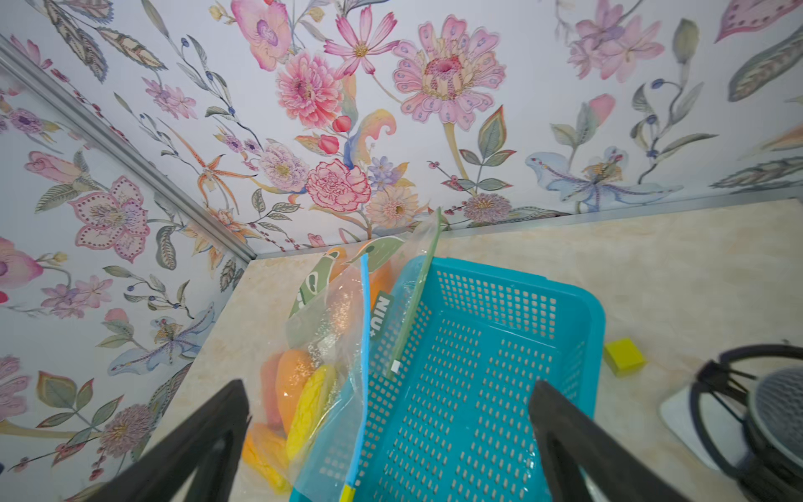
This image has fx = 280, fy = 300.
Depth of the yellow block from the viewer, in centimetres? 33 cm.
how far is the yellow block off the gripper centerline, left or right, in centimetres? Right 27 cm.
